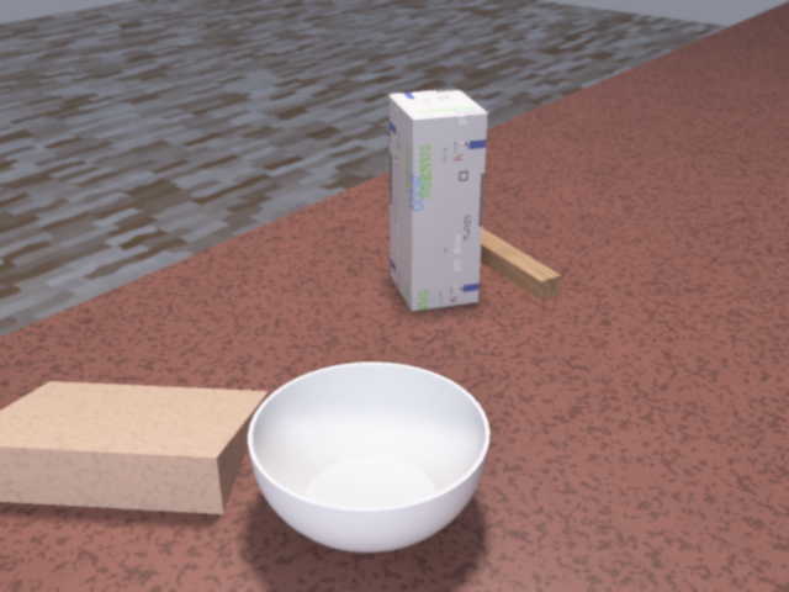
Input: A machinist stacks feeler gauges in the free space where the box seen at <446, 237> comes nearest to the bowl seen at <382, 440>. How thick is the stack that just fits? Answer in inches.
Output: 5.3 in.
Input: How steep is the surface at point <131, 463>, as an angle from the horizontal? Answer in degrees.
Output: 90°.
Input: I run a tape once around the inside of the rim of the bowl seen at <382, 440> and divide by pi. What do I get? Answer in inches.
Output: 4.1 in.
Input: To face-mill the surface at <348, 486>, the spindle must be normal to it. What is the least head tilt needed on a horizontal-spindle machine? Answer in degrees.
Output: 90°.
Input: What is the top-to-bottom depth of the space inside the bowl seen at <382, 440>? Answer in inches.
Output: 1.7 in.
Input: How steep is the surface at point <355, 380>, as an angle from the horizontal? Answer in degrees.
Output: 84°.
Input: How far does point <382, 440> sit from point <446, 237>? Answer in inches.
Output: 6.5 in.
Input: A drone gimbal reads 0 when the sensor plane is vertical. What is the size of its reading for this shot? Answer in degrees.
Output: 29°.
